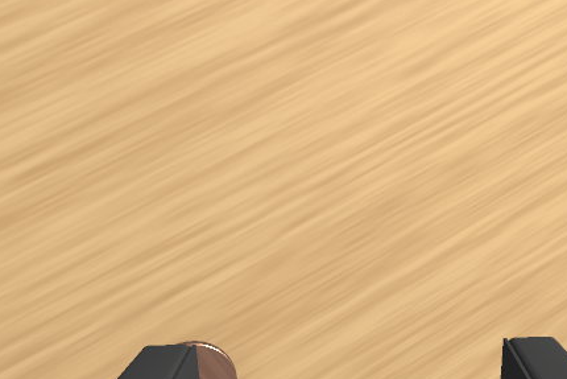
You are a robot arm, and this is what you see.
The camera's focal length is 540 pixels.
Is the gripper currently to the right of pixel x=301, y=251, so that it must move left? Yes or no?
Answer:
yes
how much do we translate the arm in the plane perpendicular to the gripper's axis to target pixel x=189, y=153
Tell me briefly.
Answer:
3.3 cm left and 3.8 cm up, roughly.
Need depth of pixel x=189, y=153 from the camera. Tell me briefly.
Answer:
Depth: 11.0 cm.
